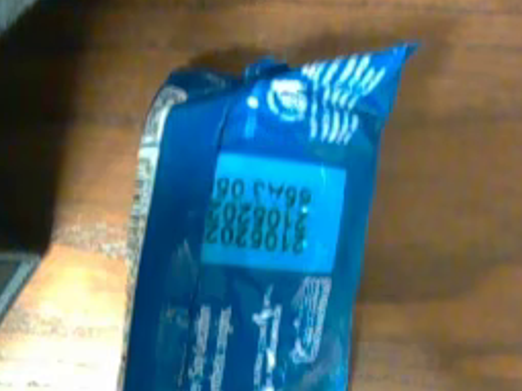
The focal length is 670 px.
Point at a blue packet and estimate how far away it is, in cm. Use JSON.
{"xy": [258, 156], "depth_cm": 10.4}
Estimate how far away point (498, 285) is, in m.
0.144
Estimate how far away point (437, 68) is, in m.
0.146
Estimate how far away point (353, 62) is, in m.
0.106
